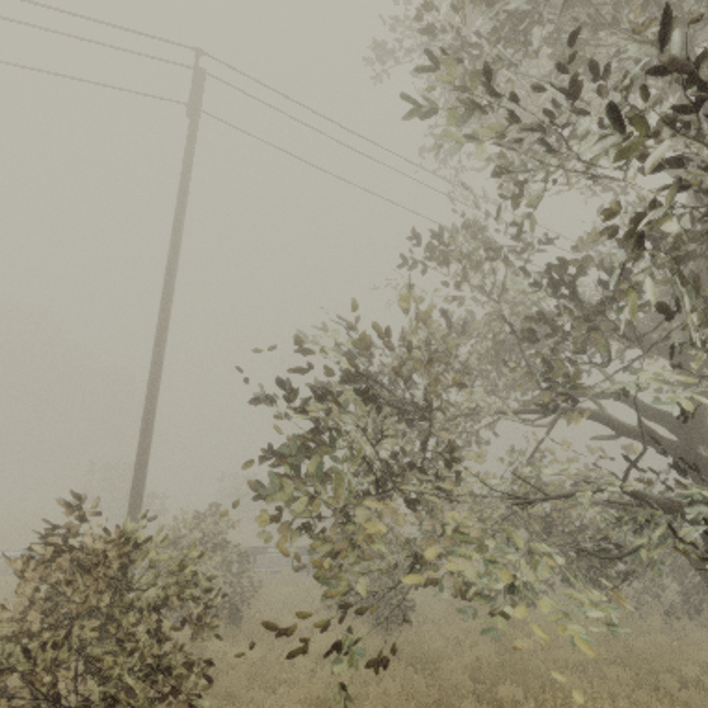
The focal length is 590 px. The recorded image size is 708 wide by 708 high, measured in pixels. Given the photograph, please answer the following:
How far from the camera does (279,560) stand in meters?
22.5

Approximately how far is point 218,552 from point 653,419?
920cm

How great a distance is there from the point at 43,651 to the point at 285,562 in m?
17.6

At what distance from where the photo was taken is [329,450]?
19.7ft

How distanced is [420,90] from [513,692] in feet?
38.2

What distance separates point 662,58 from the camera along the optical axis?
250 centimetres

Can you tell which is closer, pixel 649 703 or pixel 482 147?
pixel 482 147

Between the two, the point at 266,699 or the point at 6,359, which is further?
the point at 6,359

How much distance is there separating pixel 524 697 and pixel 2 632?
23.9 ft

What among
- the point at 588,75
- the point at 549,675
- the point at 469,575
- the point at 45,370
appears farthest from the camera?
the point at 45,370

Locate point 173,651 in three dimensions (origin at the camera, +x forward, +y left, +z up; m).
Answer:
(6.93, 1.96, -3.32)

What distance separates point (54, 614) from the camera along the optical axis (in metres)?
6.35

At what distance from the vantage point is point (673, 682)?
960cm

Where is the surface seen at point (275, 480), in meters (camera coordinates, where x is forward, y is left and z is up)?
(5.98, 0.73, -1.24)

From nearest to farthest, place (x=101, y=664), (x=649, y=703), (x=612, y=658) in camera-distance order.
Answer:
1. (x=101, y=664)
2. (x=649, y=703)
3. (x=612, y=658)

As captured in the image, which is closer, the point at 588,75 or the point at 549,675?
the point at 588,75

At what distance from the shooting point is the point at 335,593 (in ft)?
18.9

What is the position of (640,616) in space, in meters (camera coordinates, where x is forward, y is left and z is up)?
(14.22, -7.21, -6.55)

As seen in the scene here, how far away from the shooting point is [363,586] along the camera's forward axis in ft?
19.3
